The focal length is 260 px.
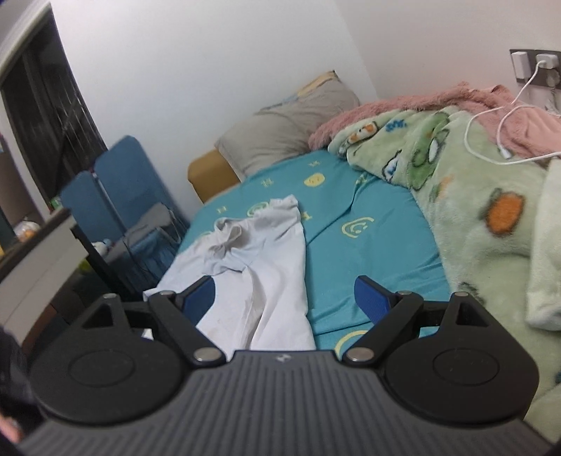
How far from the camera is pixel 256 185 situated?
1.005 meters

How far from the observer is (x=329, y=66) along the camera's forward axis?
3.934 feet

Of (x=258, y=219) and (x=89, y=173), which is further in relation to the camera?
(x=89, y=173)

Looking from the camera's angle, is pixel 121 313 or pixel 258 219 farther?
pixel 258 219

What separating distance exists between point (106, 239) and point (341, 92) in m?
1.614

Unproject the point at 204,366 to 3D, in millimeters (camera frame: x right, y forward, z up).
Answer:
(-19, 52, -35)

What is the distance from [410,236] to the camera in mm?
432

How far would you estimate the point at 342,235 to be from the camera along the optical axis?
0.541 meters

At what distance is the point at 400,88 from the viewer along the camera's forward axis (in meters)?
0.999

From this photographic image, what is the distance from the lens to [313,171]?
2.959ft

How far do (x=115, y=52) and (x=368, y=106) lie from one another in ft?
4.572

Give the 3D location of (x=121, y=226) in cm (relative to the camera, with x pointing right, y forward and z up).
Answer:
(-103.7, 142.5, -6.2)

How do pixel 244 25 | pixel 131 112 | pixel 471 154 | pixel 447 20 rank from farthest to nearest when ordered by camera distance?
pixel 131 112 > pixel 244 25 > pixel 447 20 > pixel 471 154

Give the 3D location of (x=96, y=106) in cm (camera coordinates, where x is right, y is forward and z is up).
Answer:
(-112.2, 115.6, 65.6)

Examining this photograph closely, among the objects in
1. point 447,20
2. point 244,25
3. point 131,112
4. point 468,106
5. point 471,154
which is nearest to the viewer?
point 471,154

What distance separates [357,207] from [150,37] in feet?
4.547

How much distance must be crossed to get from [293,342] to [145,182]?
4.488 ft

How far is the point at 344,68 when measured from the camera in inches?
47.53

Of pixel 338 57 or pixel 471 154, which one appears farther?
pixel 338 57

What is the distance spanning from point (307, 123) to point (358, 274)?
850 millimetres

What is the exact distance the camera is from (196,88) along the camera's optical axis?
119.6 centimetres

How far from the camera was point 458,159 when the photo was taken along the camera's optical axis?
0.328m

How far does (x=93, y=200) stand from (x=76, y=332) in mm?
1719
